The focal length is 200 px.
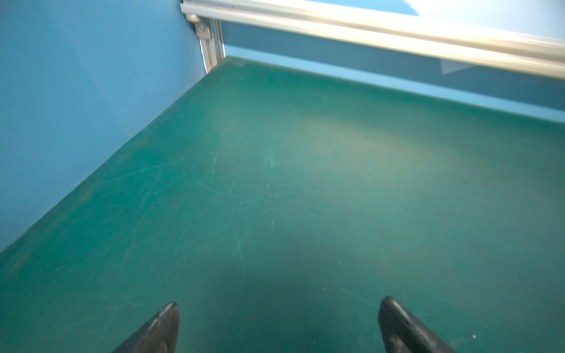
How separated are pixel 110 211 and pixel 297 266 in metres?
0.172

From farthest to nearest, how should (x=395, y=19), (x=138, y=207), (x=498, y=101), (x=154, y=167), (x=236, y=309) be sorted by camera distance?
(x=498, y=101) > (x=395, y=19) > (x=154, y=167) > (x=138, y=207) > (x=236, y=309)

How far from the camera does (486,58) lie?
24.4 cm

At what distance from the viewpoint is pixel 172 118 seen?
26.0 centimetres

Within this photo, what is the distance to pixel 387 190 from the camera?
21.0cm

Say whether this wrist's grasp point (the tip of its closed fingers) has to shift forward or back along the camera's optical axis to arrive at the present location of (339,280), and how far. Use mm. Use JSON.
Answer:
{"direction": "forward", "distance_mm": 61}

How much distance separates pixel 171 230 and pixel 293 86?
0.907 ft

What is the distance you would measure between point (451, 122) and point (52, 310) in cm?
47.5

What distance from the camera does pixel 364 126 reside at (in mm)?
274

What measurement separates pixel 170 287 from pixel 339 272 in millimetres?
129

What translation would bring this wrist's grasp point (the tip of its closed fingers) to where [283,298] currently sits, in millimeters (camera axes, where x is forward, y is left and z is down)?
(52, -4, 20)

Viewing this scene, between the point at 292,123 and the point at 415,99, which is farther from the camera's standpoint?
the point at 415,99

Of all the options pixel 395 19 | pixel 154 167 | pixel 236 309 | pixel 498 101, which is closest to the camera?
pixel 236 309

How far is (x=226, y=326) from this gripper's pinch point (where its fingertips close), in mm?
62

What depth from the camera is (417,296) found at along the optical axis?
0.151 meters

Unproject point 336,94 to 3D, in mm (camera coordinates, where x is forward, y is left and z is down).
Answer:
(320, -94, -151)

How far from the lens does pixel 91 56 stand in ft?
0.721

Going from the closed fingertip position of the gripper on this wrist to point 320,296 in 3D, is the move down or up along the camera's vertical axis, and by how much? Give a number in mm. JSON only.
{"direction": "down", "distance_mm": 20}

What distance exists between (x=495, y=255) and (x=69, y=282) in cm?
34.7

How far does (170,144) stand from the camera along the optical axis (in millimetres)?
232

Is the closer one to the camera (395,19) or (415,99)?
(395,19)

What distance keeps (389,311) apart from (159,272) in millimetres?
154

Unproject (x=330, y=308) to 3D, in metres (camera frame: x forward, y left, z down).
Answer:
(0.144, -0.038, 0.077)

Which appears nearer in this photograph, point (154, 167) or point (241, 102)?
point (154, 167)

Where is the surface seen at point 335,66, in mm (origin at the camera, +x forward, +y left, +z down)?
(336, -98, -203)

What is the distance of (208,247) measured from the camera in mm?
165

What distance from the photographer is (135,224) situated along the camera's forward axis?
17.3cm
